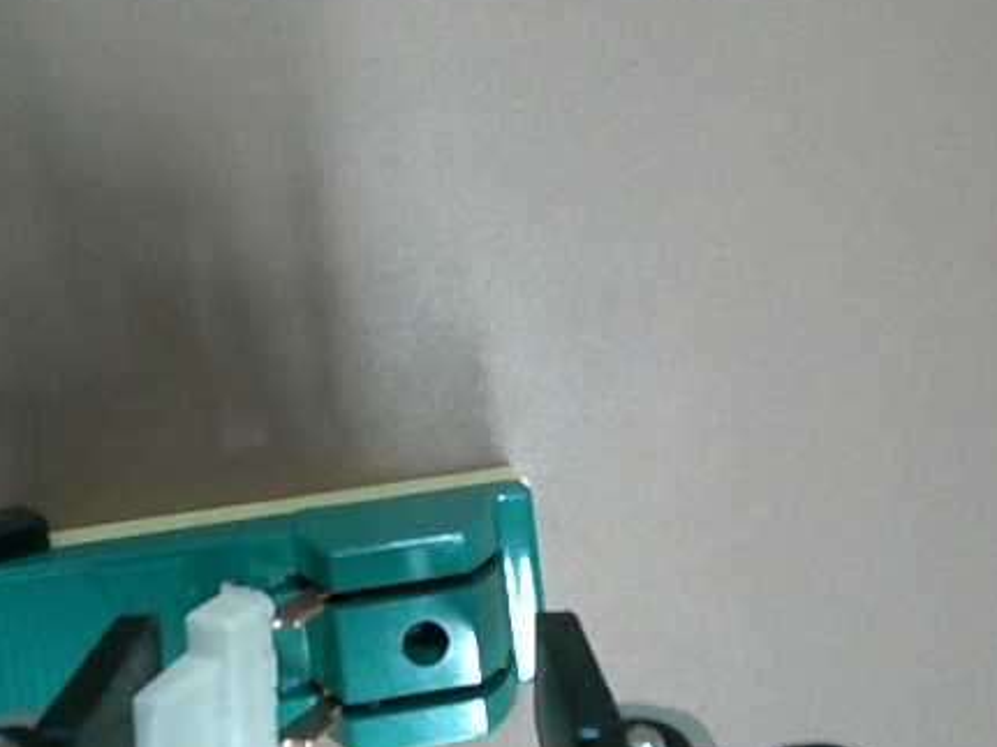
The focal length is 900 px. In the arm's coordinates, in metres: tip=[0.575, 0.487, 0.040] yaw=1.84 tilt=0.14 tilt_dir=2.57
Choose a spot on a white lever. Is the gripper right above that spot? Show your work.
White lever: pixel (216, 741)
Spot straight below the gripper: (344, 656)
Offset right in the image ≈ -0.021 m
Offset up in the image ≈ -0.001 m
Image right, in the arm's axes = (cos(yaw), sin(yaw)) = (cos(1.84), sin(1.84)) = (-0.266, 0.964)
Image up, in the arm's axes = (-sin(yaw), cos(yaw)) = (-0.964, -0.266)
Move = offset right × image right + offset up × image up = -0.021 × (-0.266, 0.964) + (-0.001) × (-0.964, -0.266) = (0.007, -0.020) m
Goal = tip + move = (0.575, 0.487) + (0.007, -0.020) = (0.582, 0.467) m
Distance to move = √(0.007² + (-0.020)²) = 0.021 m
Lined up (within 0.02 m)? 0.021 ≥ 0.02, so no
